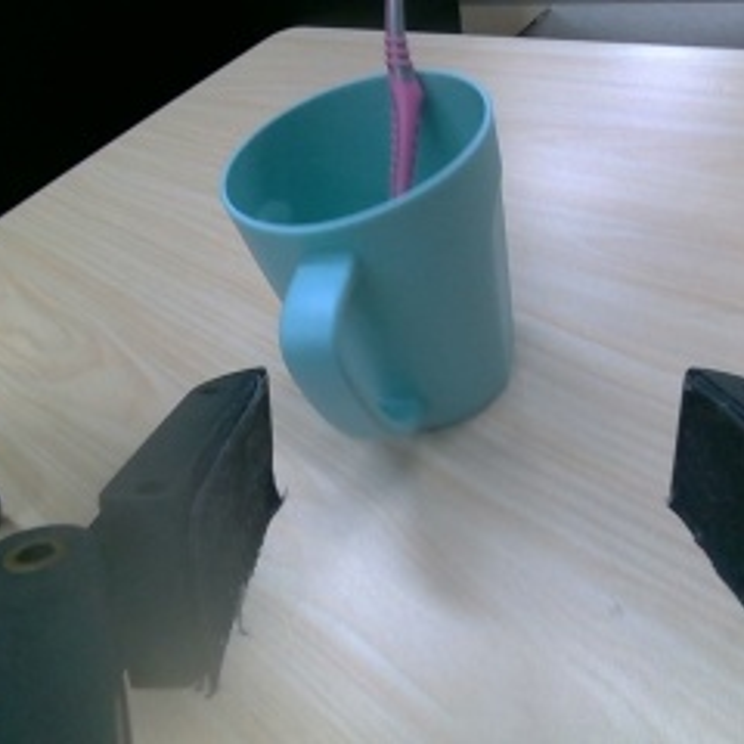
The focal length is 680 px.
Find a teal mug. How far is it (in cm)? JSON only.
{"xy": [379, 265], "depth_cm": 18.3}
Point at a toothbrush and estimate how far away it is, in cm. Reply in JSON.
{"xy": [404, 82], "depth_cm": 21.8}
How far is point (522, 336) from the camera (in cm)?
27.0
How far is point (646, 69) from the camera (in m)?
0.389
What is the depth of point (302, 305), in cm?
17.1
